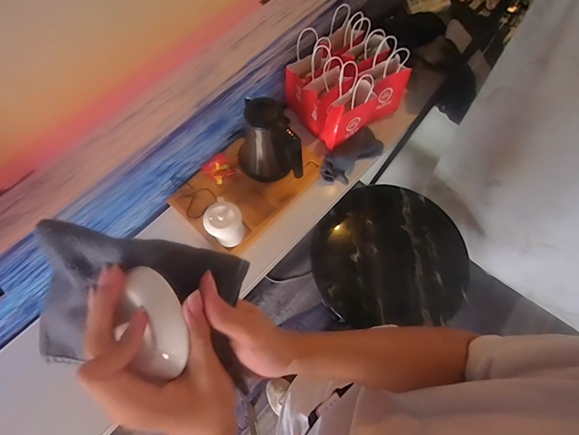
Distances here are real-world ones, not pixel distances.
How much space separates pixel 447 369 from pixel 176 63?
64.3 cm

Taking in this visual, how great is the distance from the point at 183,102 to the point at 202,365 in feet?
1.954

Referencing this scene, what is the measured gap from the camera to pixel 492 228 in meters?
1.004

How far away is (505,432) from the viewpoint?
0.251 meters

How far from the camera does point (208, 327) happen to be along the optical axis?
8.99 inches

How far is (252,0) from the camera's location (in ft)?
2.177

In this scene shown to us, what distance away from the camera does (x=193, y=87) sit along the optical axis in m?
0.684

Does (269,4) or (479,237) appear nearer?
(269,4)

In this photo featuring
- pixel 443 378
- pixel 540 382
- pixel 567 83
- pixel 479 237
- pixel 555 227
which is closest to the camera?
pixel 540 382

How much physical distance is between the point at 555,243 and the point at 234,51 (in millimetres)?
984

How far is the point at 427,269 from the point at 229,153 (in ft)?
2.140

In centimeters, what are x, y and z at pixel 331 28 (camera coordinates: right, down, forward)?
(11.1, -49.7, 88.3)

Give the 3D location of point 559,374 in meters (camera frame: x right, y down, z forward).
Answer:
(0.207, 0.120, 0.257)

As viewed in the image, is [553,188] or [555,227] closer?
[553,188]

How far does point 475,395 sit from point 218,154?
751 mm

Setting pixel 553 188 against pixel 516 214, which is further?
pixel 516 214

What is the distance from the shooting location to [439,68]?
1.006m

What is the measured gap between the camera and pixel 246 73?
2.579 ft

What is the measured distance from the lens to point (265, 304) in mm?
1418

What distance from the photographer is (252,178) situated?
881 mm

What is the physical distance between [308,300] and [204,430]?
120.2 cm

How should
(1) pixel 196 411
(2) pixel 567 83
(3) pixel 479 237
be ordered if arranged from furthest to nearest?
(3) pixel 479 237
(2) pixel 567 83
(1) pixel 196 411

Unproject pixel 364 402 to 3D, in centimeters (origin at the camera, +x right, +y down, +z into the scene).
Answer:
(8.5, 21.2, 38.3)
